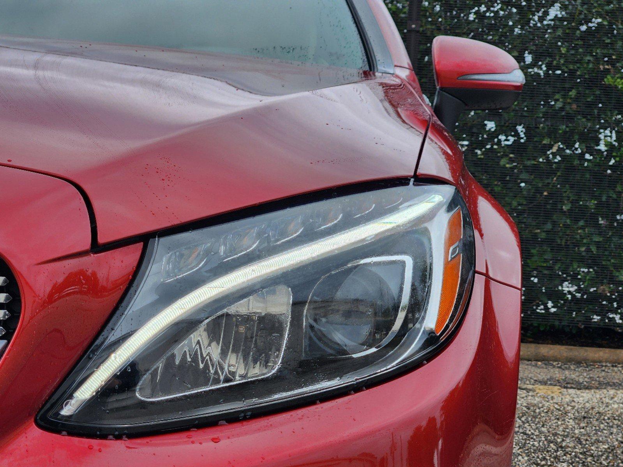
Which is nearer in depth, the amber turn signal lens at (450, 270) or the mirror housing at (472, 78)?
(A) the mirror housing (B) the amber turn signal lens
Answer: B
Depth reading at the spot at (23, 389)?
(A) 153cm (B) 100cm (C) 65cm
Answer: B
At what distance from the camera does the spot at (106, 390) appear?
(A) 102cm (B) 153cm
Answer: A
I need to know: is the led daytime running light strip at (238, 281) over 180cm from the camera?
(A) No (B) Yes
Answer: A
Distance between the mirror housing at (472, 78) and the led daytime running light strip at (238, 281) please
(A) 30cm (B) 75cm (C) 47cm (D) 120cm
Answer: D
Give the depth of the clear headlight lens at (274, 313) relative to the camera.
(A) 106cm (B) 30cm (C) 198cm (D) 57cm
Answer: A
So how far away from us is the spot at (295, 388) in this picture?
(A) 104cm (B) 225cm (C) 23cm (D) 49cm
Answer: A
